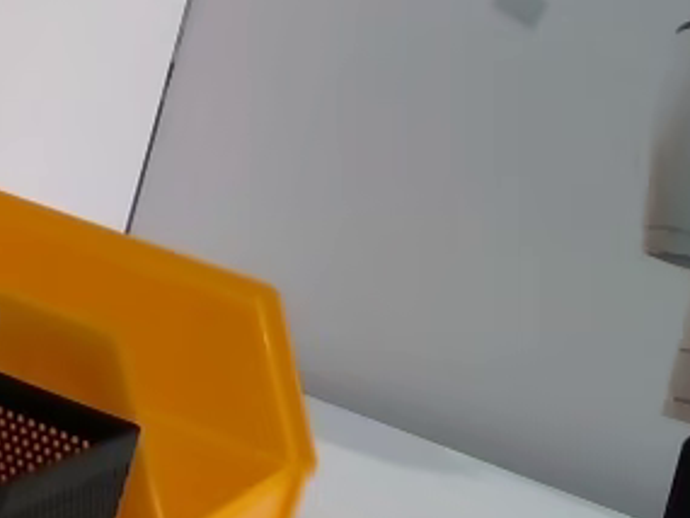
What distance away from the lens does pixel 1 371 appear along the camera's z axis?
0.44m

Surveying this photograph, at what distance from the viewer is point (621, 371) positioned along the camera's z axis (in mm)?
862

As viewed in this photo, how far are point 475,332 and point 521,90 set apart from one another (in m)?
0.15

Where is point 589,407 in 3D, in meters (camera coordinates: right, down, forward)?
(0.145, 0.089, 0.868)

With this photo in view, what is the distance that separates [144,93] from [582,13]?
267 millimetres

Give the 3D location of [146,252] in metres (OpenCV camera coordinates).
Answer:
(-0.074, -0.002, 0.558)

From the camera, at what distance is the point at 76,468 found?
1.171 ft

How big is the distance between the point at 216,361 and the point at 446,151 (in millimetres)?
360

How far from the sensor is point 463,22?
34.38 inches

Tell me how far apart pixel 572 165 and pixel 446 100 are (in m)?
0.09

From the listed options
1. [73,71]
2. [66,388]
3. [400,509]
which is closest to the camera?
[66,388]

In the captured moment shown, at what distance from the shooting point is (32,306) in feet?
1.42

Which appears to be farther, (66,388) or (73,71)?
(73,71)

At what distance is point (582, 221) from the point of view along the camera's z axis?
33.93 inches

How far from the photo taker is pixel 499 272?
2.880 feet

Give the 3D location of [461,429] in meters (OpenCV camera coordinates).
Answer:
(0.070, 0.104, 0.891)

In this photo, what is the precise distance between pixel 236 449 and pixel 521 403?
14.11 inches

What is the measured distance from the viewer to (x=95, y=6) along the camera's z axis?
825 millimetres

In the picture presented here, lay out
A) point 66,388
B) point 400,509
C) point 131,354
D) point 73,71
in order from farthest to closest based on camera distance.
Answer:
point 73,71, point 400,509, point 131,354, point 66,388

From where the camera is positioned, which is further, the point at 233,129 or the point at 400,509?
the point at 233,129

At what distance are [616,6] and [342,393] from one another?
286mm

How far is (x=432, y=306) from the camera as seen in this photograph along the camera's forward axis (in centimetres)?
89.1
